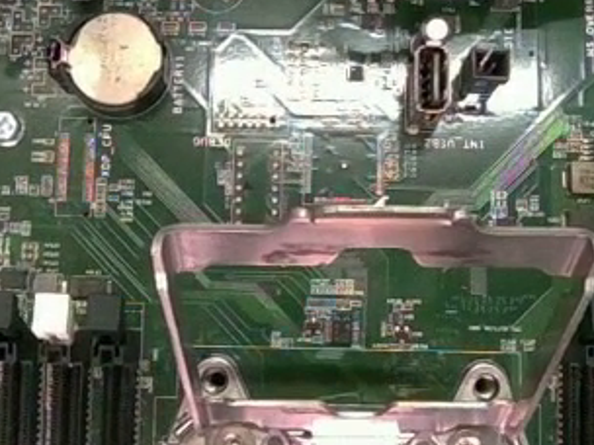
(1) Give the 3D distance separating the spot at pixel column 323, row 436 and the spot at pixel column 467, row 125. Measure in centimeters. No need to be exact.
Solution: 7
(2) How far does the spot at pixel column 323, row 436 lie from the point of view of this shot? Measure in centimeters. No need to be exact.
Solution: 15
(3) I'd like the distance from the camera to the spot at pixel column 495, row 129. Measure in centimeters. No need to be exact.
Solution: 17
(4) What distance is the spot at pixel column 309, row 41 from the camera at? Measure in centimeters. No need to be exact.
Solution: 17
